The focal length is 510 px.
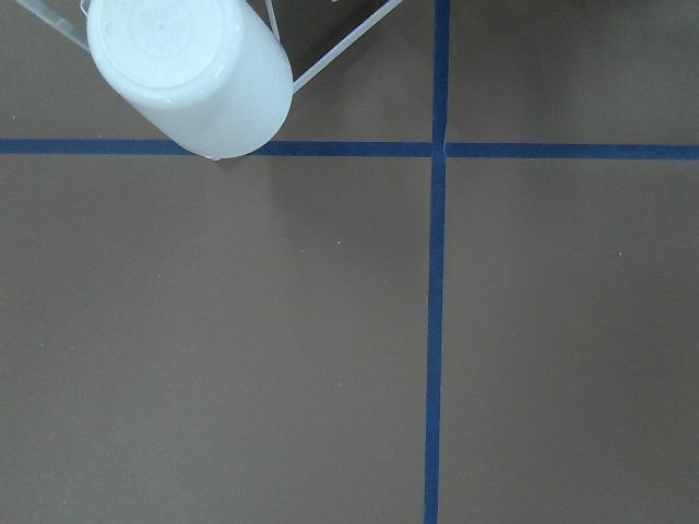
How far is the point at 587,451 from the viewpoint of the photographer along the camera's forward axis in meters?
0.357

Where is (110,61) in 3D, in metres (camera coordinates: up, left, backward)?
(0.074, 0.086, -0.183)

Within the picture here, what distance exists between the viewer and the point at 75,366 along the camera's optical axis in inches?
14.04

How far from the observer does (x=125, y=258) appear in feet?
1.149

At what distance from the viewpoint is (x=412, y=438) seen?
358 millimetres

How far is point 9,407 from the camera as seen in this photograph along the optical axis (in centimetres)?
35.9

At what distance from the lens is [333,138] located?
0.343m

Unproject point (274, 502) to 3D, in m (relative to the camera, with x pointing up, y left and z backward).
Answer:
(-0.170, 0.054, -0.362)

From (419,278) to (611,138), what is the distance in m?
0.159

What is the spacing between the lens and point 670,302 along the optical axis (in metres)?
0.348

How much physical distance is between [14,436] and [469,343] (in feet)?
1.080

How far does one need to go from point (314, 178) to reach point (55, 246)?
18.5 cm

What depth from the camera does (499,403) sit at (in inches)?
13.98

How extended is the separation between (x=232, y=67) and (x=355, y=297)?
7.69 inches

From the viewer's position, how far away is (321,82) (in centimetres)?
34.0

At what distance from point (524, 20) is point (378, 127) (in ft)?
0.390

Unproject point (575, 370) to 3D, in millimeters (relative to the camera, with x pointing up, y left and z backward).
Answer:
(-73, -156, -353)

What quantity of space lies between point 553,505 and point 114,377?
1.062ft
